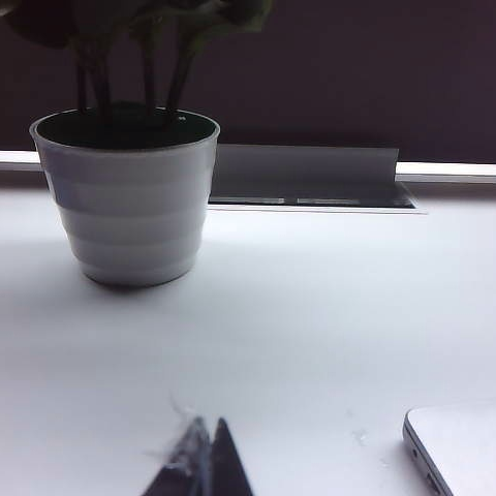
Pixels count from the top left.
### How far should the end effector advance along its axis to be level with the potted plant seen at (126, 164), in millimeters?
approx. 281 mm

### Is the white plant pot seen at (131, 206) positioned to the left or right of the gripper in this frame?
left

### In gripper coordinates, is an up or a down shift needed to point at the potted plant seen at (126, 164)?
down

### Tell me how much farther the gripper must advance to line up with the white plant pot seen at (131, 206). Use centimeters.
approx. 28.6 cm

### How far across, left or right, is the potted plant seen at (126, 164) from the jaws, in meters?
left: 0.091 m

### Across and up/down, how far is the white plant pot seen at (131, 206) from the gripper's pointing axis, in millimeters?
left: 93 mm, down: 75 mm

